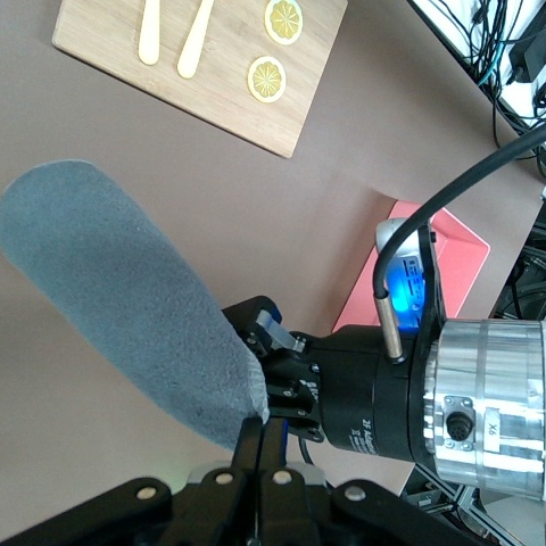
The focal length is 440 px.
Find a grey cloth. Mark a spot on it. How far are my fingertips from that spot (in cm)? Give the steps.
Where the fingertips would meet: at (263, 444), depth ≈ 16.4 cm
Grey cloth: at (87, 245), depth ≈ 16.4 cm
Forward = object depth − fingertip depth = 16.4 − 16.4 = 0.0 cm
Right of the fingertips ≈ -6.6 cm
Down from the fingertips ≈ -7.4 cm
Total distance = √(forward² + right² + down²) = √(0.0² + (-6.6)² + (-7.4)²) = 9.9 cm
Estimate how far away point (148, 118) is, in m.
0.547
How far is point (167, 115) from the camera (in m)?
0.559
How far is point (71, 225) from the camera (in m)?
0.163
